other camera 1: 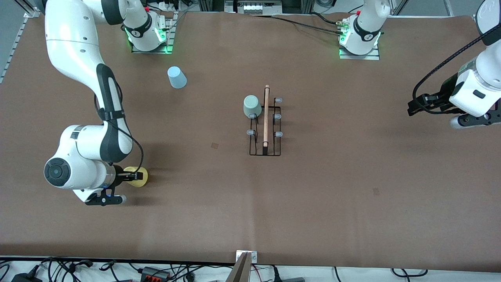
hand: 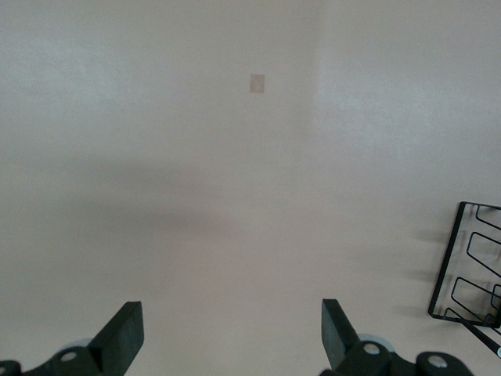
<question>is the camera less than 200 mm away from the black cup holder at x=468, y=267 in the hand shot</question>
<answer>No</answer>
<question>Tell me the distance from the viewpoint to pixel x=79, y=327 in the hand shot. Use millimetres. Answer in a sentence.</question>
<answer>Pixel x=79, y=327 in the hand shot lies at roughly 601 mm from the camera.</answer>
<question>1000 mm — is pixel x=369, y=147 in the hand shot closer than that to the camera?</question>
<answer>Yes</answer>
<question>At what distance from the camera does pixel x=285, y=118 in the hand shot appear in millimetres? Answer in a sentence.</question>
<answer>Along the camera's viewing axis, pixel x=285, y=118 in the hand shot is 517 mm out.</answer>
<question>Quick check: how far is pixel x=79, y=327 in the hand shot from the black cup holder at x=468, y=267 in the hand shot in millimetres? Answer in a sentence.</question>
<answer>A string stretched from pixel x=79, y=327 in the hand shot to the black cup holder at x=468, y=267 in the hand shot would measure 760 mm.</answer>
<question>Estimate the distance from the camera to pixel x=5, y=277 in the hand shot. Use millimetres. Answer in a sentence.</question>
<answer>As far as I can tell, pixel x=5, y=277 in the hand shot is 584 mm from the camera.</answer>
